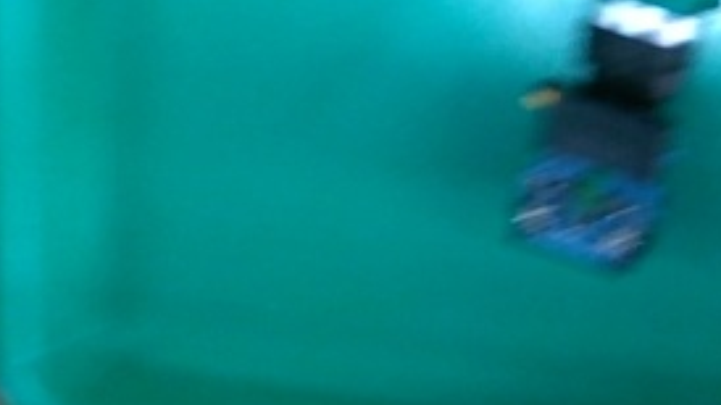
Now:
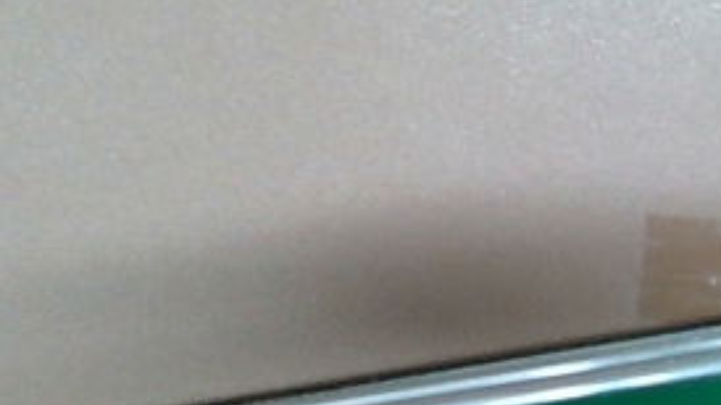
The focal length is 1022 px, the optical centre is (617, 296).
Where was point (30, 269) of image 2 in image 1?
out of view
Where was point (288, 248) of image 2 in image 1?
out of view
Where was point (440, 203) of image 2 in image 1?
out of view
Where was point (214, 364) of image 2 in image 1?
out of view
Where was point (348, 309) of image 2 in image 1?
out of view
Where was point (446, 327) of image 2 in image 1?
out of view
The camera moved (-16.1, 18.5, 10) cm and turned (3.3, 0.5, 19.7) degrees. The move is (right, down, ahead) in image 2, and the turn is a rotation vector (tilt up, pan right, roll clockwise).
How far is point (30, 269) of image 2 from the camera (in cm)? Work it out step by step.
Same point in image 1: out of view, so can't triangulate
Depth by eye ≈ 22.1 cm
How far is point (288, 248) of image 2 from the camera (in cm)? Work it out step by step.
Same point in image 1: out of view, so can't triangulate
Depth by eye ≈ 22.1 cm
